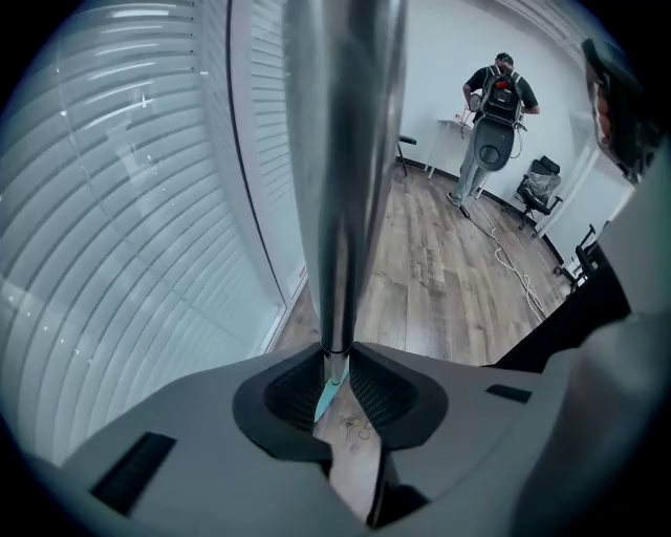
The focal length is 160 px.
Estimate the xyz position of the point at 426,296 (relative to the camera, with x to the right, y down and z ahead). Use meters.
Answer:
(0.381, 0.115, 0.604)

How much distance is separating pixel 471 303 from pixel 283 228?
82.9 centimetres

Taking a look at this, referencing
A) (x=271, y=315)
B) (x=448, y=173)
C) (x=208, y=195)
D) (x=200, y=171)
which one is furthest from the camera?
(x=448, y=173)

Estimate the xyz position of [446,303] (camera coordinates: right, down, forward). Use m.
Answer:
(0.473, 0.149, 0.586)

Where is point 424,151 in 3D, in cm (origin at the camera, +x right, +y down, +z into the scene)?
(120.1, -158.4, 168.1)

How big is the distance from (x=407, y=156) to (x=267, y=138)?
2.36 m

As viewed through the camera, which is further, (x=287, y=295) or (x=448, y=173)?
(x=448, y=173)

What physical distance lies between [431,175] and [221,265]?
243.4 centimetres

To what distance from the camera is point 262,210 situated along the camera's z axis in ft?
0.90

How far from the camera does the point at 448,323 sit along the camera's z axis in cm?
52.9

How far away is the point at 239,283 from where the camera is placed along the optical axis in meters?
0.28

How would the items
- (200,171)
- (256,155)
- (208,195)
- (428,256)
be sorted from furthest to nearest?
1. (428,256)
2. (256,155)
3. (208,195)
4. (200,171)

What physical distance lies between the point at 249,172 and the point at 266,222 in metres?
0.11

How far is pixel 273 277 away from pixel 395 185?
1409 millimetres

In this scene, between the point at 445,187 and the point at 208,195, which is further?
the point at 445,187

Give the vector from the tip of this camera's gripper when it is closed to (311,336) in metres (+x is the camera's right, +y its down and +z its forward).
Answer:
(-0.081, 0.161, 0.368)

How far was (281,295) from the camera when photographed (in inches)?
17.88

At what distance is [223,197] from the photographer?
18.8cm

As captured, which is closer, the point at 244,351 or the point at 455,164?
the point at 244,351

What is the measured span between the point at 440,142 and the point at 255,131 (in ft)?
8.06

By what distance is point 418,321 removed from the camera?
53.3 centimetres

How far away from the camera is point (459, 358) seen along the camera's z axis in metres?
0.44

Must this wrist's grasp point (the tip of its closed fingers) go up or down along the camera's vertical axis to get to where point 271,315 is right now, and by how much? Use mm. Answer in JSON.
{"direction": "down", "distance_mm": 83}

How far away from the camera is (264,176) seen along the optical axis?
25.2cm

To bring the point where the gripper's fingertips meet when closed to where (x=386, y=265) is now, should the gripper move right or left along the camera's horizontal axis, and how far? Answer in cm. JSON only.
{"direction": "right", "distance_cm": 22.2}

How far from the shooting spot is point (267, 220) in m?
0.30

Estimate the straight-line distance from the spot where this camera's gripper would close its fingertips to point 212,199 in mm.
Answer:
233
